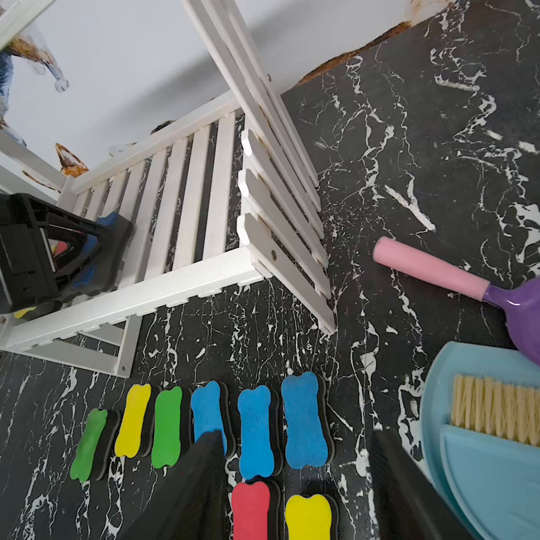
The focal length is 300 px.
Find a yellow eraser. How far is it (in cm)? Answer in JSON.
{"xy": [311, 512], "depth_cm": 24.1}
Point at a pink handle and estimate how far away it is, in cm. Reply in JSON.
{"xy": [401, 257], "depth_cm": 28.6}
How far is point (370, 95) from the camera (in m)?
0.429
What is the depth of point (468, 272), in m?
0.258
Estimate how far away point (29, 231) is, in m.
0.210
